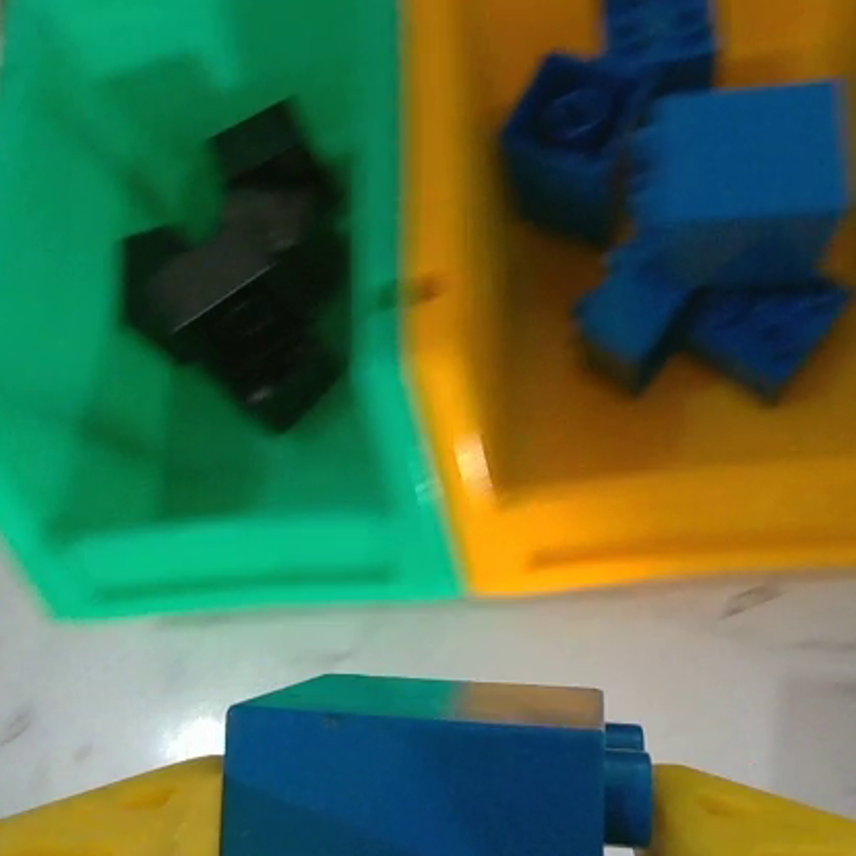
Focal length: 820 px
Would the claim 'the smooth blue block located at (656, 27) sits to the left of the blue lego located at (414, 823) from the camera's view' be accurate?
No.
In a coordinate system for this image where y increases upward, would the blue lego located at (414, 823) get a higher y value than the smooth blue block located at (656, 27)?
No.
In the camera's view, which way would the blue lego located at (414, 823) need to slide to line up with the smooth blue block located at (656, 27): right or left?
Right.
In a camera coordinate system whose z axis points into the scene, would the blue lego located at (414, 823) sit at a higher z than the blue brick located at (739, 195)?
No.
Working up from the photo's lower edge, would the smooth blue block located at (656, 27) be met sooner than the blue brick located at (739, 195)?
No.
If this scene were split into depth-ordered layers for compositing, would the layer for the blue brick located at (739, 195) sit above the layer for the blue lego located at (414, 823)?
No.
